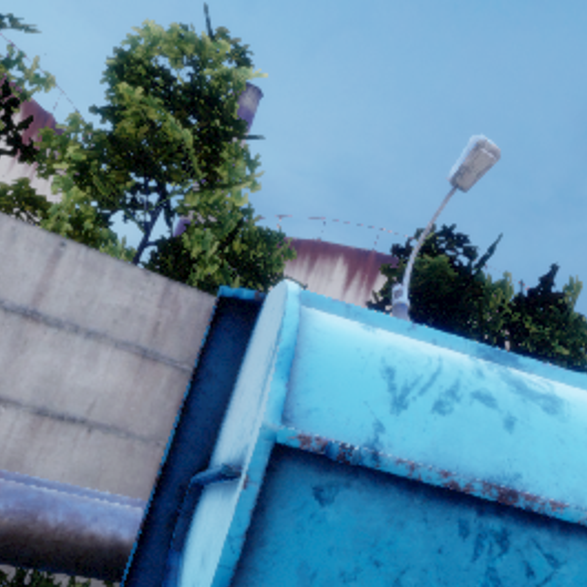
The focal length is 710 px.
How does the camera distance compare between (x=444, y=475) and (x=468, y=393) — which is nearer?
(x=444, y=475)

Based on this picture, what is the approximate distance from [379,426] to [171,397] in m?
6.56

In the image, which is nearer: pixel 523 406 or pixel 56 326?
pixel 523 406

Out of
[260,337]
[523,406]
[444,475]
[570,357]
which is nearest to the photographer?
[444,475]

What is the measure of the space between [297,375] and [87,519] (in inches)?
140

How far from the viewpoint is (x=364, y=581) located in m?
2.59

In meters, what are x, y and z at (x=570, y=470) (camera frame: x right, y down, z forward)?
(1.14, 0.74, 2.73)

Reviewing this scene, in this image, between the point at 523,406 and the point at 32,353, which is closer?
the point at 523,406

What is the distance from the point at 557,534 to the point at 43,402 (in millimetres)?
6979

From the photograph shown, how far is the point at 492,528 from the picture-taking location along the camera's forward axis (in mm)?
2607

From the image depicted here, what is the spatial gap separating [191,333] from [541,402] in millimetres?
6534

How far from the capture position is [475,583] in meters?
2.58

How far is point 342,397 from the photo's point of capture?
2.84 m

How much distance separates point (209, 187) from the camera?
50.9ft

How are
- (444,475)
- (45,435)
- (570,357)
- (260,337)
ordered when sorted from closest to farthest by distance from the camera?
(444,475) → (260,337) → (45,435) → (570,357)

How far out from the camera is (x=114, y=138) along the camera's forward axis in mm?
14321

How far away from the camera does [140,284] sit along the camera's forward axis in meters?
9.00

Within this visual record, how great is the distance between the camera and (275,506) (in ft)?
8.71

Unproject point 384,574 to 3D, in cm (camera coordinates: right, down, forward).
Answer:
(35, 106, 260)

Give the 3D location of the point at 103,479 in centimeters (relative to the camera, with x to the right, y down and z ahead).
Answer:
(-209, 218, 868)

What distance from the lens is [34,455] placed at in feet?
27.7

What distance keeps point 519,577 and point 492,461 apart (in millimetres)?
452

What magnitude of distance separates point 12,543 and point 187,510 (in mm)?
1800
